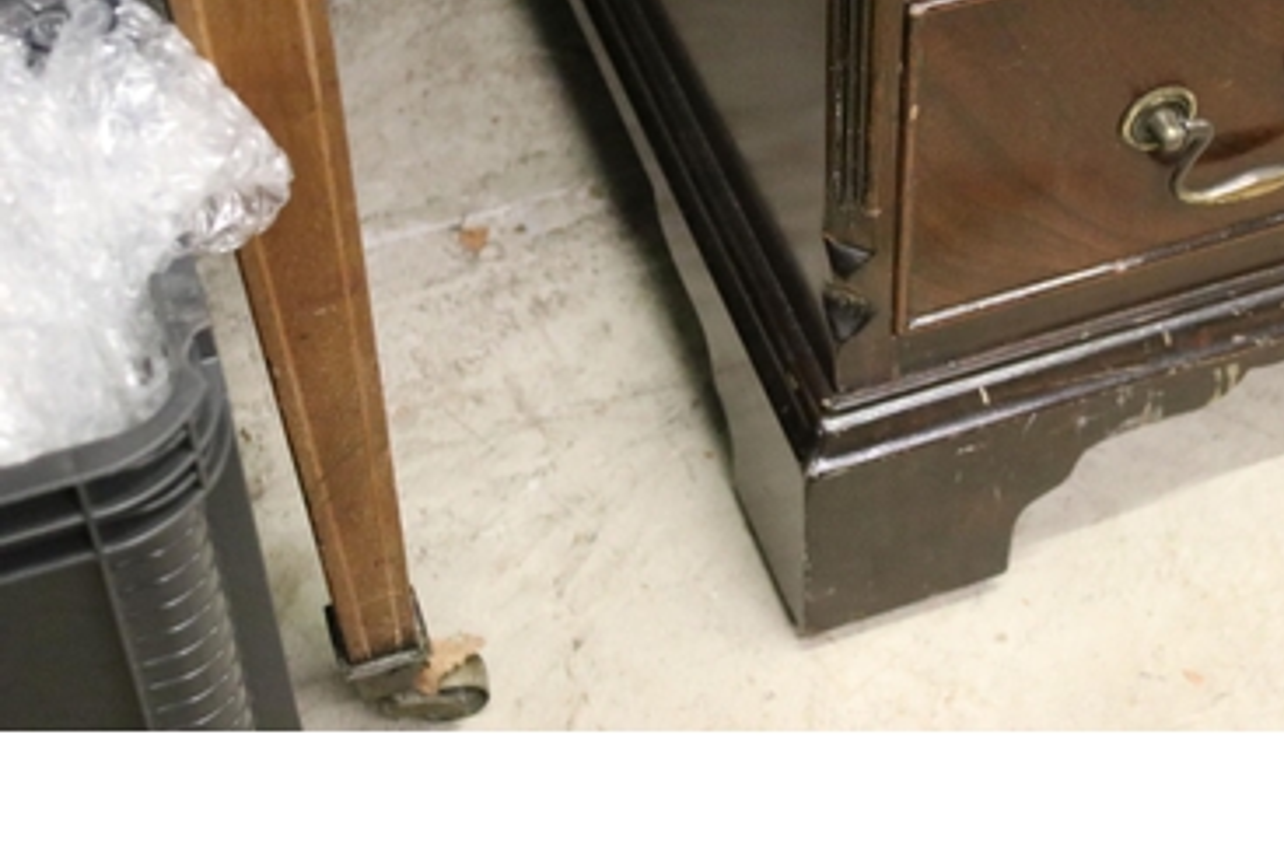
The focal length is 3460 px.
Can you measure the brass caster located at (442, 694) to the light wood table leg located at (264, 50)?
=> 410 mm.
